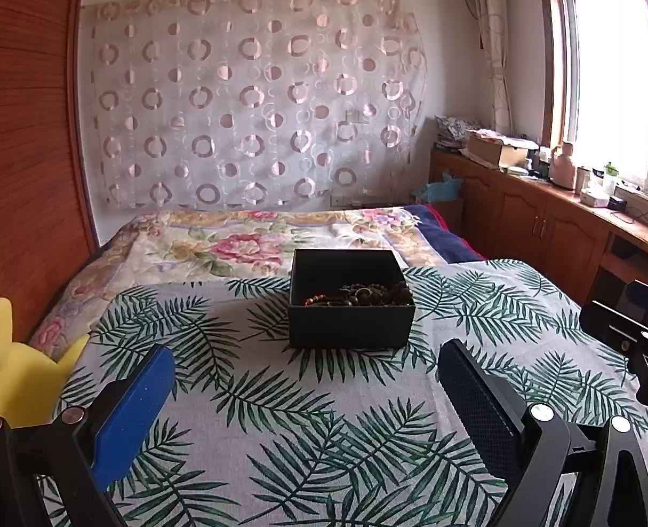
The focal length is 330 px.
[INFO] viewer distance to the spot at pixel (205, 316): 38.4 centimeters
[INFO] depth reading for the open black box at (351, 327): 32.7 centimeters
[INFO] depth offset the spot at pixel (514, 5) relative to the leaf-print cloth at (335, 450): 117.4 centimeters
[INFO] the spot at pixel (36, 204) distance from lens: 71.7 centimeters
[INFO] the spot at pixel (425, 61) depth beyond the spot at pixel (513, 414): 185.2 centimeters
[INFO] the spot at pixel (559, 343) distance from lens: 33.2 centimeters
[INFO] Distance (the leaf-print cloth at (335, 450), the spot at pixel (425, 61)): 240.9 centimeters
